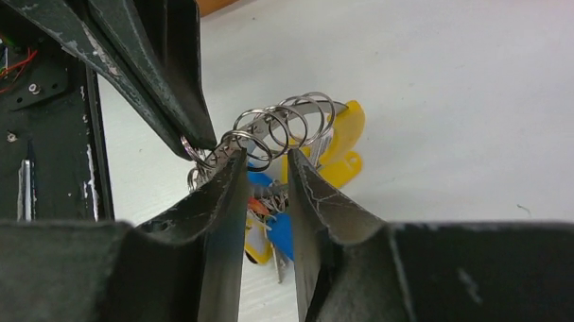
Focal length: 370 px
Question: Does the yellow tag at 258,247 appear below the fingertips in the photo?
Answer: yes

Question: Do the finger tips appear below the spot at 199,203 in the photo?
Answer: no

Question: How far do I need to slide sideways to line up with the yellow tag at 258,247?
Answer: left by 8 millimetres

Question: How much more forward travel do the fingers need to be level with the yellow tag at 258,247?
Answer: ~9 millimetres

